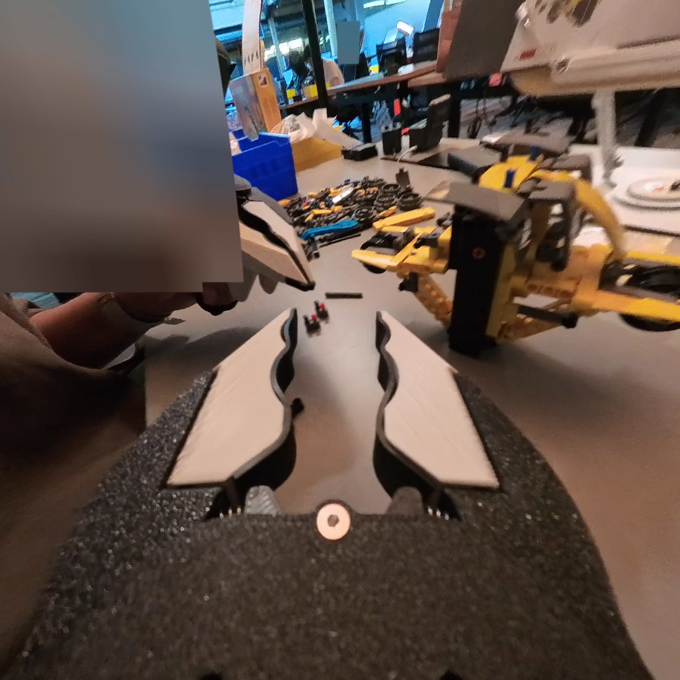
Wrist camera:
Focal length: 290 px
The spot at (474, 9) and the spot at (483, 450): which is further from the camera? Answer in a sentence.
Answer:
Depth comparison of the spot at (474, 9) and the spot at (483, 450): the farther is the spot at (474, 9).
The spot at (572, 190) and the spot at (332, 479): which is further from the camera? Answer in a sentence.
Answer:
Depth comparison of the spot at (572, 190) and the spot at (332, 479): the farther is the spot at (332, 479).
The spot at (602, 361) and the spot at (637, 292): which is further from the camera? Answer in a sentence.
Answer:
Depth comparison of the spot at (602, 361) and the spot at (637, 292): the farther is the spot at (602, 361).
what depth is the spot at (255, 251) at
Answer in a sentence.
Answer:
The range from the camera to the spot at (255, 251) is 0.182 m.
